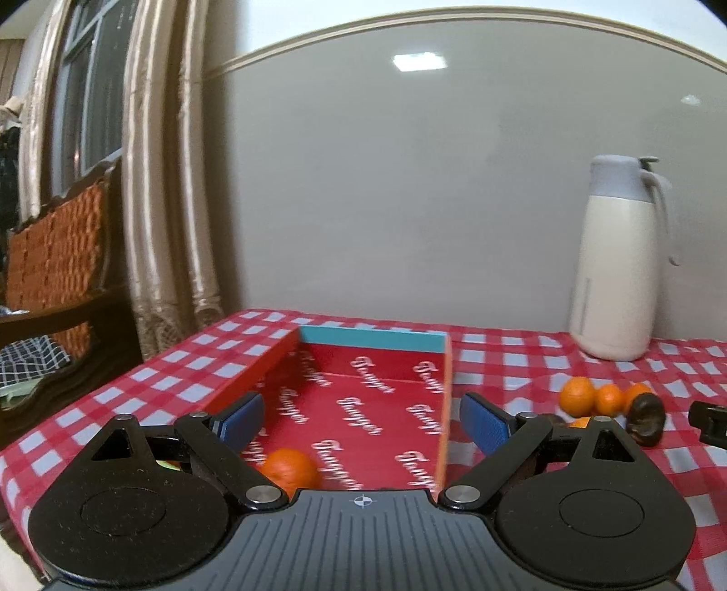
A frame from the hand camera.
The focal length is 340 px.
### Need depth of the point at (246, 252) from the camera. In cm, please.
Somewhere near 66.8 cm.

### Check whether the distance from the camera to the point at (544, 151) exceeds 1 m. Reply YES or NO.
NO

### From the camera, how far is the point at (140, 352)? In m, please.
I'd say 0.689 m.

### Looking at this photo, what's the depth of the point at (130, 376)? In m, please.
It's roughly 0.373 m from the lens.

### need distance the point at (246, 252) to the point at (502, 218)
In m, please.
Just about 0.494 m.

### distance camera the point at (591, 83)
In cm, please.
35.2 cm.

